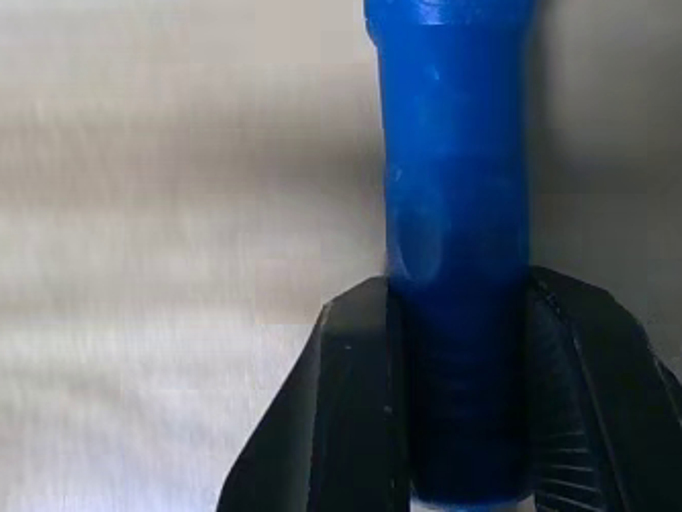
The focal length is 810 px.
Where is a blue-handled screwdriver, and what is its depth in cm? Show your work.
Position in the image: (448, 103)
Edge pixels: (388, 237), (527, 237)
Apparent size = 527 - 388 = 139 px
True size ≈ 1.6 cm
Distance from the camera = focal length · true size / apparent size = 810 · 1.6 / 139 = 9.3 cm
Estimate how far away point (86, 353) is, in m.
0.113
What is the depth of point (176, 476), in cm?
11.0
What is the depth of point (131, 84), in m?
0.118
